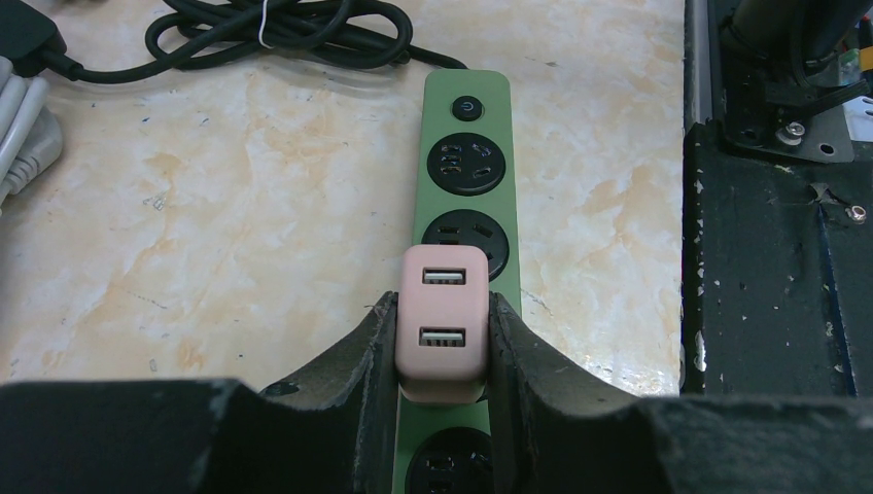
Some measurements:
The distance between the camera and the green socket strip comes out to 224 millimeters.
Edge to edge, the plug near 441,352 spans 24 millimeters.
The span of the plug near 441,352 along its longest direction is 46 millimeters.
